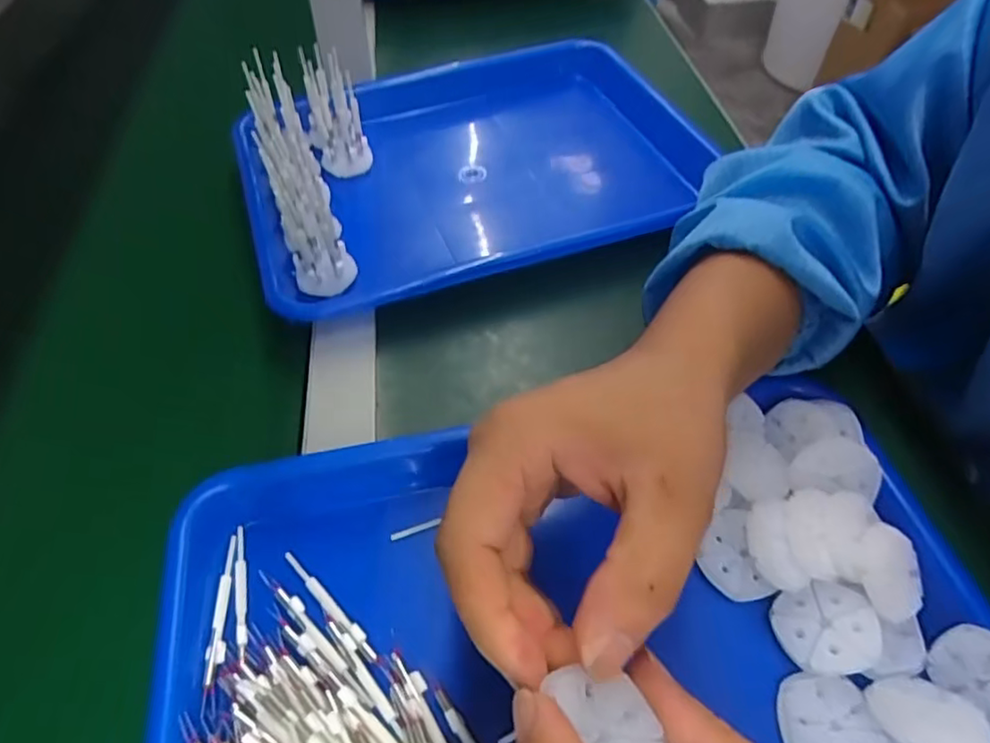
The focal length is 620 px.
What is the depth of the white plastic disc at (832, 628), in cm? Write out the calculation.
Endpoints: (771, 627), (881, 627)
Actual size: about 4.5 cm
Size in the image = 881 - 771 = 110 px
Distance from the camera = focal length * actual size / size in the image = 620 * 4.5 / 110 = 25.4 cm
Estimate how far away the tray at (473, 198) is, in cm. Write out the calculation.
Endpoints: (258, 271), (717, 151)
Actual size: about 36.4 cm
Size in the image = sqrt((717 - 258)^2 + (271 - 151)^2) = 474 px
Distance from the camera = focal length * actual size / size in the image = 620 * 36.4 / 474 = 47.6 cm
